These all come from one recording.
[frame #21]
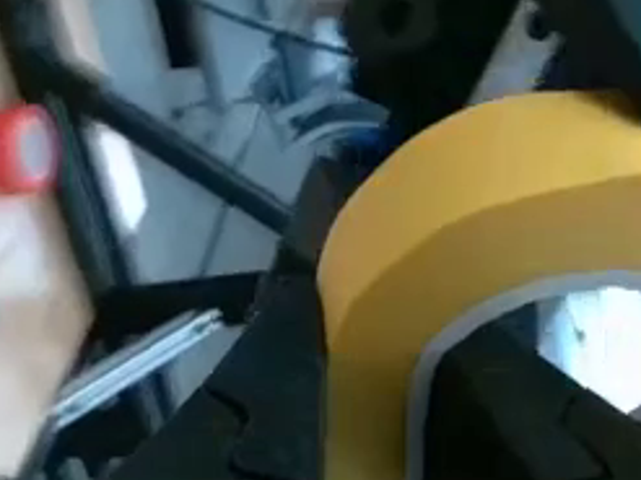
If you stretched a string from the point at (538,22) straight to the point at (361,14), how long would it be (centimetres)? 4
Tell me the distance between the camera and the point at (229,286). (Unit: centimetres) 69
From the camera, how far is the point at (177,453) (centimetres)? 7
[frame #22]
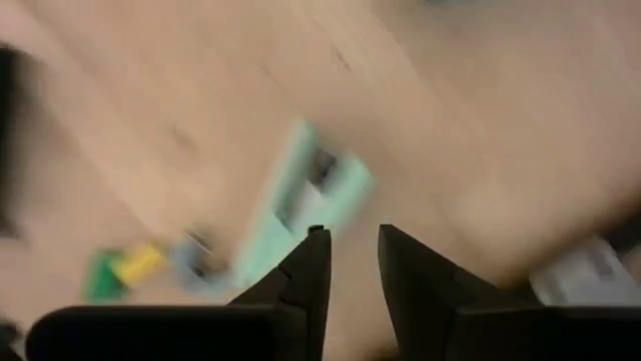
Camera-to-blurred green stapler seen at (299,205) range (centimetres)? 23
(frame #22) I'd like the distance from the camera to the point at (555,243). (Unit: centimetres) 21
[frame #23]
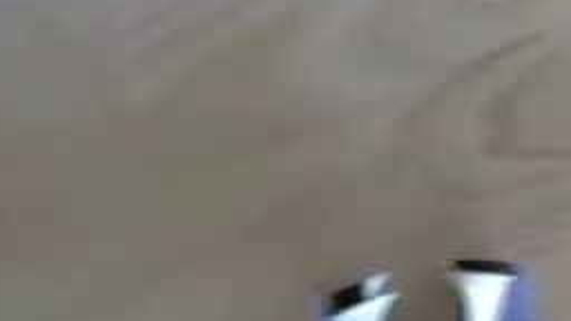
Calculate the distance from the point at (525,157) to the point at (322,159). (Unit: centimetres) 5
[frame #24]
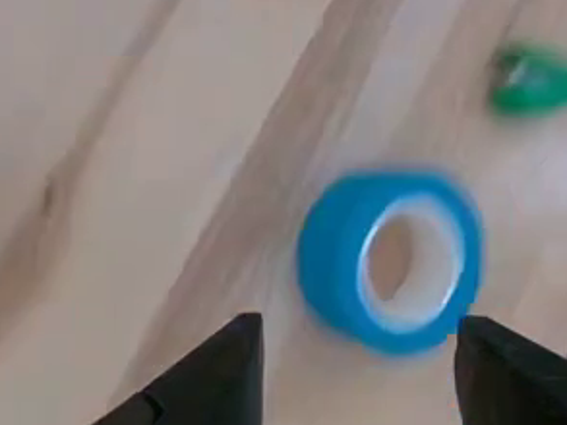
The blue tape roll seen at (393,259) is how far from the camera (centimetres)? 23
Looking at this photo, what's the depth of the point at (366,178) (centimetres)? 21
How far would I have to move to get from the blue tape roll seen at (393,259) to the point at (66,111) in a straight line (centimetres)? 12
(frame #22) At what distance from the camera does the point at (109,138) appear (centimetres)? 24
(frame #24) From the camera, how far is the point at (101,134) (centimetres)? 18
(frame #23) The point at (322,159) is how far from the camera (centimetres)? 15
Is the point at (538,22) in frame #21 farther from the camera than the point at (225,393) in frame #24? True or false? true
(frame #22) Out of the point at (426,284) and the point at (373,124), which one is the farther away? point at (373,124)
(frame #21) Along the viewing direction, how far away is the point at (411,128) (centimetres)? 18
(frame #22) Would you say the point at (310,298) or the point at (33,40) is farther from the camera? point at (33,40)
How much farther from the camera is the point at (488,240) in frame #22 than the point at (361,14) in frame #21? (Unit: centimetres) 4
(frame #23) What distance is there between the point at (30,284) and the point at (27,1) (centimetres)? 6
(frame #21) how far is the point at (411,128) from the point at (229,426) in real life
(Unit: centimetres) 12
